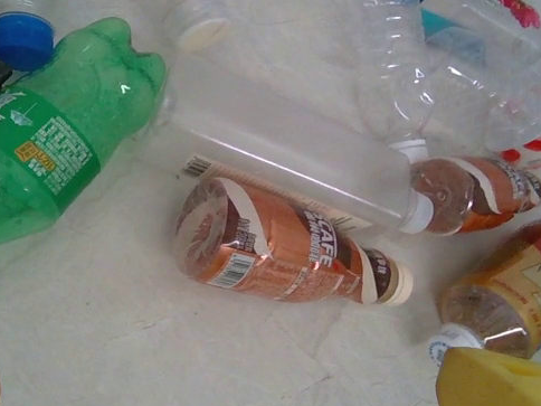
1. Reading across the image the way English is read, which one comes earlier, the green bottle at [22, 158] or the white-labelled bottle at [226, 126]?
The green bottle.
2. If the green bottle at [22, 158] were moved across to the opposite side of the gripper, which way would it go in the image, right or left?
Right.
